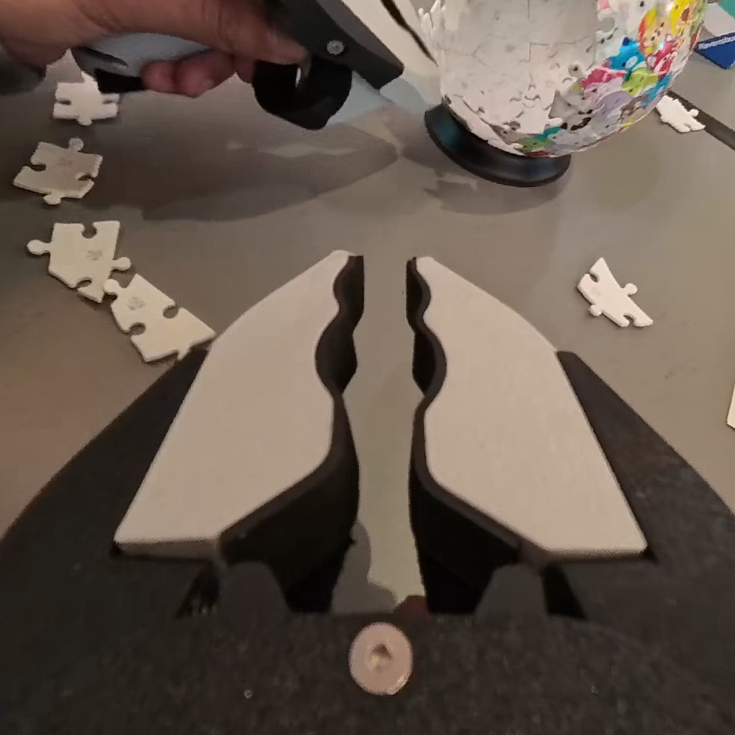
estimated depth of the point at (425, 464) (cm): 8
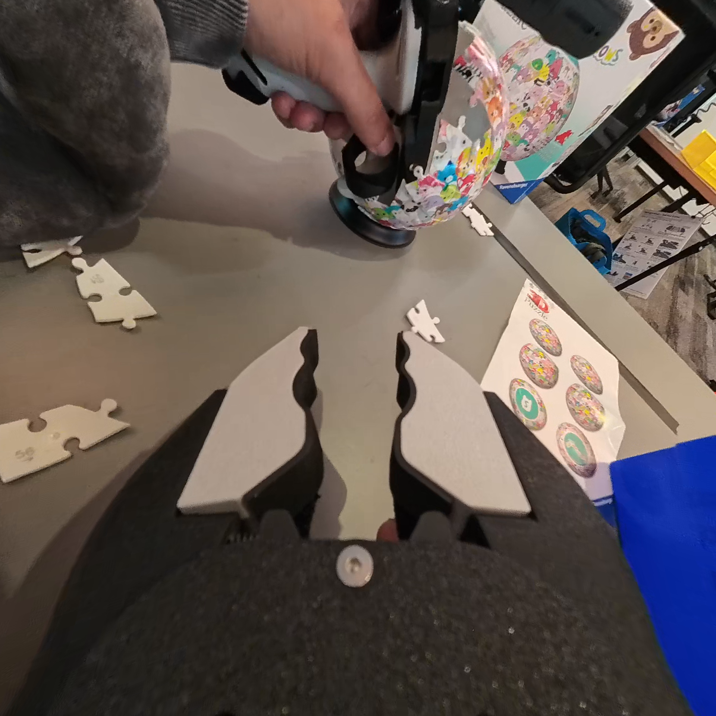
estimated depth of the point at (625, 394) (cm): 33
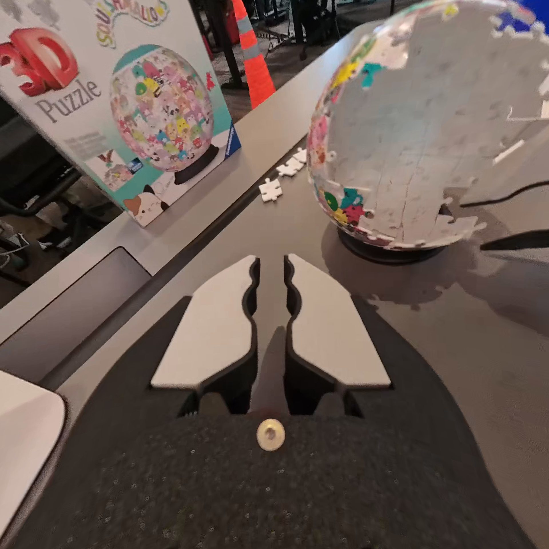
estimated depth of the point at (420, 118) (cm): 10
